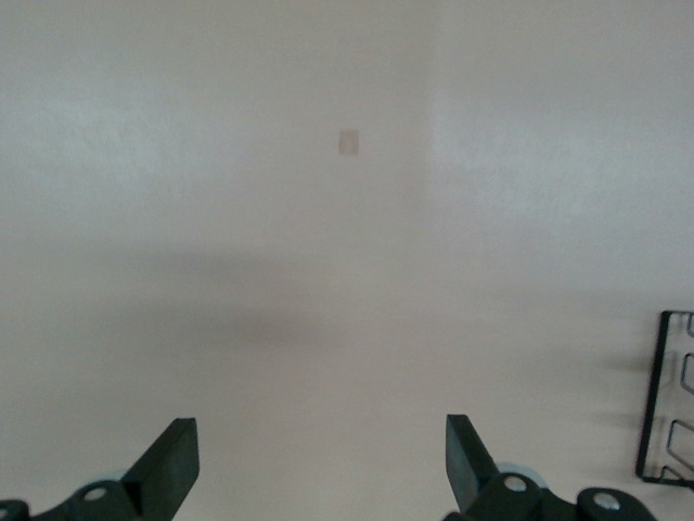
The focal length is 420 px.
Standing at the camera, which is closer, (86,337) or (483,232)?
(483,232)

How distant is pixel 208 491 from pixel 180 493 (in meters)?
0.536

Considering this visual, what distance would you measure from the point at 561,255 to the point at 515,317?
0.309ft

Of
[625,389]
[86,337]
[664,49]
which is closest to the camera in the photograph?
[664,49]

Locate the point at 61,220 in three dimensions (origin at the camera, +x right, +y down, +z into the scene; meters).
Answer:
(-0.381, -0.058, 0.548)

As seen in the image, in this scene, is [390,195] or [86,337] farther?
[86,337]

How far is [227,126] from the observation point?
0.519 meters

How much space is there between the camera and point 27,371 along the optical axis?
1.901ft

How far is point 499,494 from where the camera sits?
10.0cm

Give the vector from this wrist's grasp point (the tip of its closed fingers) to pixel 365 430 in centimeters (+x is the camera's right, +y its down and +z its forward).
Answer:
(3.1, 15.9, 39.7)

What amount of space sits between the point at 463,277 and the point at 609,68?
29.4 centimetres

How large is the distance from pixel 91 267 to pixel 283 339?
27.3 centimetres

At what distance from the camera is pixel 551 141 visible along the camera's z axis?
49.9 centimetres

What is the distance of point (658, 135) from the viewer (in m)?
0.491

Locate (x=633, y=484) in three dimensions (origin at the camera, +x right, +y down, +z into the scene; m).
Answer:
(0.372, 0.288, 0.548)

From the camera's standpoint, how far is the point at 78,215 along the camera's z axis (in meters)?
0.546

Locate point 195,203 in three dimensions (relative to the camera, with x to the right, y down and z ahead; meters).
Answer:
(-0.197, -0.079, 0.535)

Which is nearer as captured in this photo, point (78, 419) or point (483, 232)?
point (483, 232)

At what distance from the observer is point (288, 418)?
565mm

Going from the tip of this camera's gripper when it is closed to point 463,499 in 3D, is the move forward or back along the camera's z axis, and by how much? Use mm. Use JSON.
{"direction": "back", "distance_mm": 37}

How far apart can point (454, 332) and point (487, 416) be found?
0.121 metres

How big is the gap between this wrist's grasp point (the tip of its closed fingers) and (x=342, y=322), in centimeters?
38.0

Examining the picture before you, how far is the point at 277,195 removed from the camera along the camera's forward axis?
52.7cm

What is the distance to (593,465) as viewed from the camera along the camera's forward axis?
54.8 centimetres

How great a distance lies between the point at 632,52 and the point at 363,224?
36.7 cm

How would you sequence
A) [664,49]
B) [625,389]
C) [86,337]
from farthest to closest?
[86,337] → [625,389] → [664,49]

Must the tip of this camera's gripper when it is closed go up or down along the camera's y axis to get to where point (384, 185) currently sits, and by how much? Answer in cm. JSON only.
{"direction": "up", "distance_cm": 16.1}
